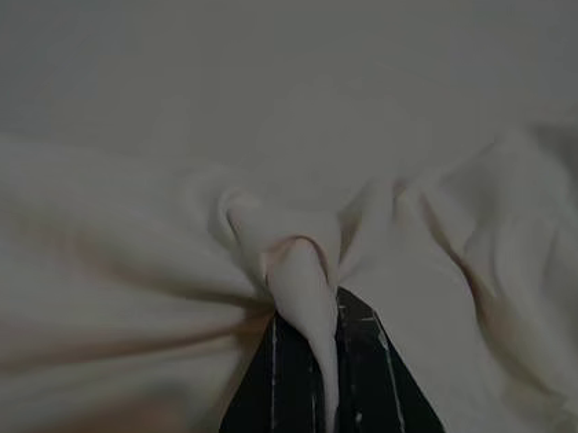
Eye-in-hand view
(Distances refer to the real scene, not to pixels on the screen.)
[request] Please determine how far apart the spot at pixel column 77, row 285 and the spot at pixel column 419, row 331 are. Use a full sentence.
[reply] Between the spot at pixel column 77, row 285 and the spot at pixel column 419, row 331, the distance is 74 mm.
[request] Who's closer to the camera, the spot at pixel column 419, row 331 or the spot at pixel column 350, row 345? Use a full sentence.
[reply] Measured from the camera, the closer of the spot at pixel column 419, row 331 and the spot at pixel column 350, row 345 is the spot at pixel column 350, row 345.
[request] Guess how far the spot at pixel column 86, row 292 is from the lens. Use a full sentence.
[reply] The spot at pixel column 86, row 292 appears at a camera distance of 120 mm.
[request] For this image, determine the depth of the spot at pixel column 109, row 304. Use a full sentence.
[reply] Seen from the camera, the spot at pixel column 109, row 304 lies at a depth of 118 mm.
